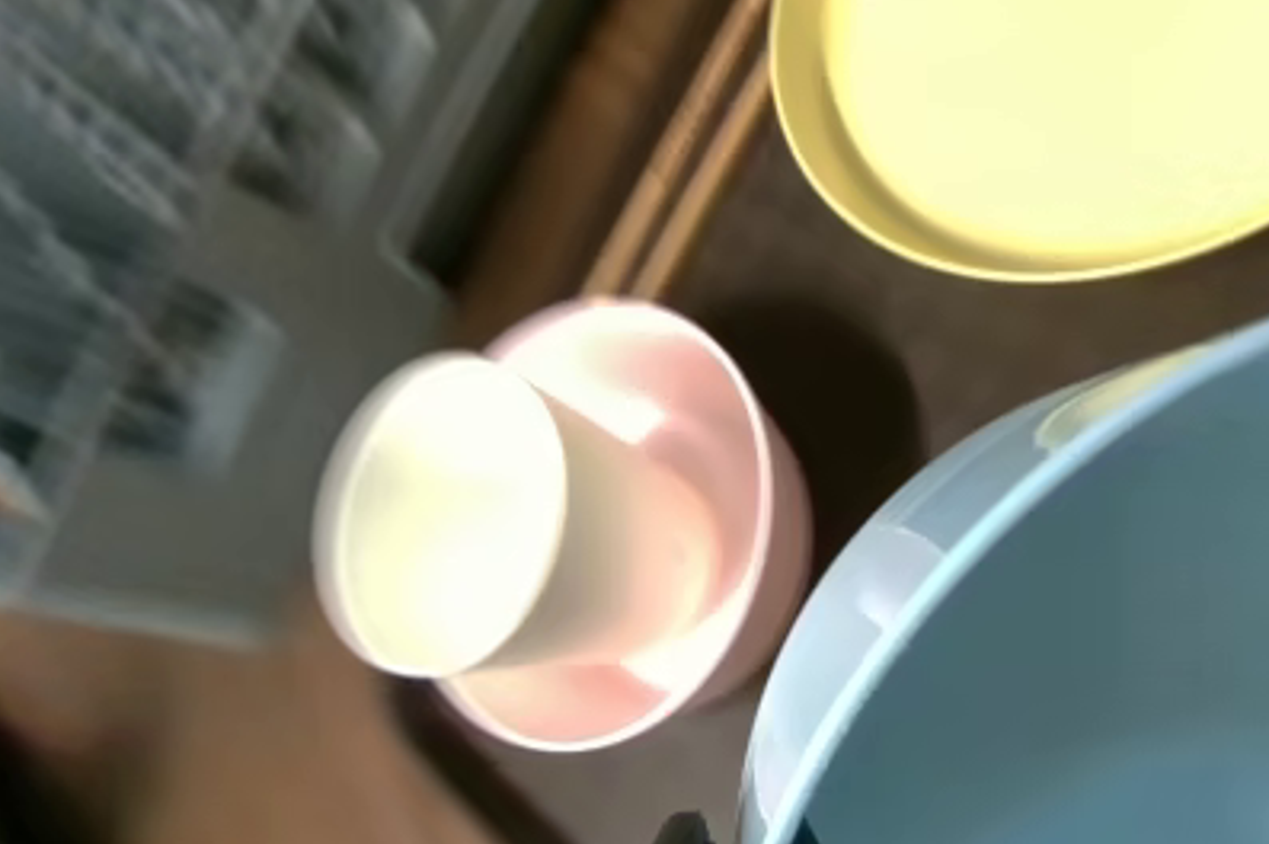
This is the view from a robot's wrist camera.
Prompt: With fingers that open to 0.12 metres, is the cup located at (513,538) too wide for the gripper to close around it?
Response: no

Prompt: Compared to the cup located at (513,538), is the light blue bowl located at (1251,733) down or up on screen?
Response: down

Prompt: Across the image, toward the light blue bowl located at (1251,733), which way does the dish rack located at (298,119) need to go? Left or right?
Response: right

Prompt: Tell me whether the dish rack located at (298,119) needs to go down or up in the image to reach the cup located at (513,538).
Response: down

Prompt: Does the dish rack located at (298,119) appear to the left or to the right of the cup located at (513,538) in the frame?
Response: left

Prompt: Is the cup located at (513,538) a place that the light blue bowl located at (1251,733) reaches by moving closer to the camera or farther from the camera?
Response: farther

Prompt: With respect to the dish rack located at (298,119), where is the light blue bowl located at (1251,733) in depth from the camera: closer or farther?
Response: closer

